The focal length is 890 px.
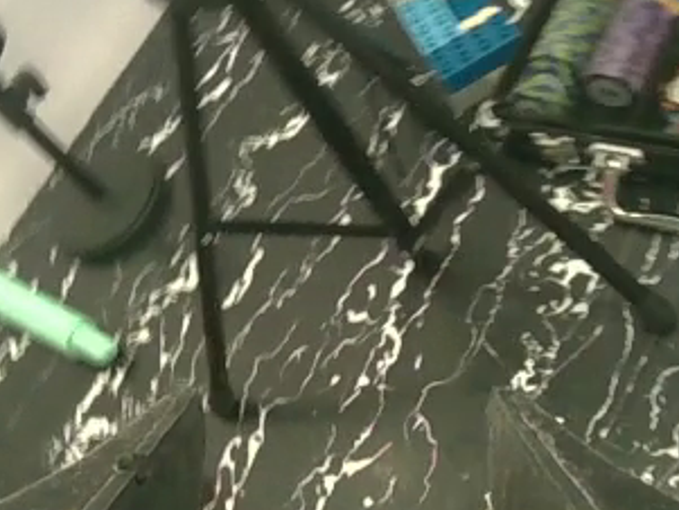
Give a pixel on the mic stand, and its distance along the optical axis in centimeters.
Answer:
[93,197], 78.1 centimeters

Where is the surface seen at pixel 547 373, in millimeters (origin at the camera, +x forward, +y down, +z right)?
(530, 72, 125)

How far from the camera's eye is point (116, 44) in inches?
35.85

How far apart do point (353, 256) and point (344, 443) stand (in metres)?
0.14

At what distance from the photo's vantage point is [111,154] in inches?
32.09

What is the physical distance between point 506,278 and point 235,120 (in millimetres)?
312

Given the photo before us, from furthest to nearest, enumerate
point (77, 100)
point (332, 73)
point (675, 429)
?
point (77, 100) → point (332, 73) → point (675, 429)

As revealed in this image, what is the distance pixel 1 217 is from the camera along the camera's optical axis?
2.862ft

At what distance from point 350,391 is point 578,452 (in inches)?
18.81

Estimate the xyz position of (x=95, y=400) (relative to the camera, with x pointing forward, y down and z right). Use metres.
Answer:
(0.679, 0.112, -0.187)

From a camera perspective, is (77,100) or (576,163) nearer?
(576,163)

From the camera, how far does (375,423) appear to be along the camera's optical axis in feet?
1.85

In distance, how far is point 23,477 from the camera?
2.201ft

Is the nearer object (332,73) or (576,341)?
(576,341)

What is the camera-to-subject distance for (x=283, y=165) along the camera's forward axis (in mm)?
723

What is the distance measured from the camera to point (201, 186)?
1.600 feet

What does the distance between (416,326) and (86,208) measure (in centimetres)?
34.6

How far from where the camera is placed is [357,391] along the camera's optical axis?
582mm
